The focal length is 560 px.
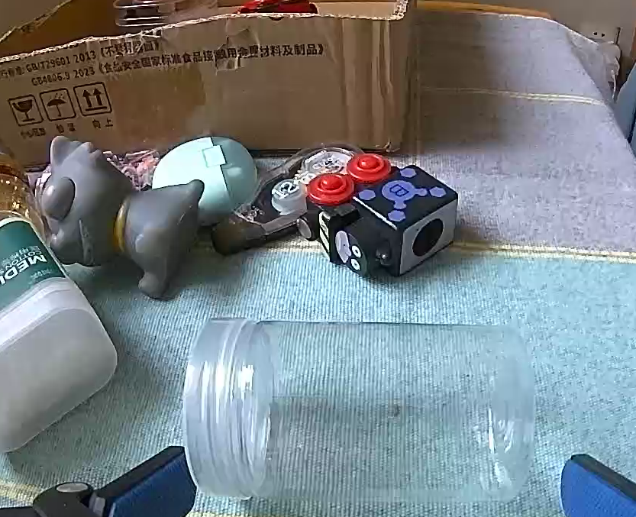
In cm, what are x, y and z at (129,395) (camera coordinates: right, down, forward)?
(-7.1, 4.9, 20.1)

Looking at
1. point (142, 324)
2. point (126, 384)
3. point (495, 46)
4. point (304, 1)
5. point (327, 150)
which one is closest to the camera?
point (126, 384)

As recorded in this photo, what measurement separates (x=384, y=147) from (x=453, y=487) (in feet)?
0.652

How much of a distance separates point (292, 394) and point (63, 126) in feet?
0.812

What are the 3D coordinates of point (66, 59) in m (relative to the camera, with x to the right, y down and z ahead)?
(-0.134, -0.107, 0.270)

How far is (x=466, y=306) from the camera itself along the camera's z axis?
0.715 feet

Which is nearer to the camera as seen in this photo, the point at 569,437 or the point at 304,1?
the point at 569,437

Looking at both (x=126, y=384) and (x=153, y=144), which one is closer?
(x=126, y=384)

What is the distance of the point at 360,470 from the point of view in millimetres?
123

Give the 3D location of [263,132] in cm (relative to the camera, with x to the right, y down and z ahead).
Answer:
(-2.9, -6.5, 29.0)

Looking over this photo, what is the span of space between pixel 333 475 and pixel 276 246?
142 millimetres

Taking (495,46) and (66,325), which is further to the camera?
(495,46)

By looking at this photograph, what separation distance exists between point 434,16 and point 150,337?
372mm

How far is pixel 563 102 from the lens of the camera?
1.110ft

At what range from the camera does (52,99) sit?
288 mm

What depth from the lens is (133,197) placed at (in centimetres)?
22.7

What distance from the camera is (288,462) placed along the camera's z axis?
0.125 metres

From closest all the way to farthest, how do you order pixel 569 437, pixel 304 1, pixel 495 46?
pixel 569 437
pixel 304 1
pixel 495 46

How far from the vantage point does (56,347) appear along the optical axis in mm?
177

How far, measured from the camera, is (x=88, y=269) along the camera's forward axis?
253 mm

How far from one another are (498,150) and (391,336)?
0.193m

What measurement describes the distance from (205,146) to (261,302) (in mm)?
96

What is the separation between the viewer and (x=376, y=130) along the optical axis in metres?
0.280
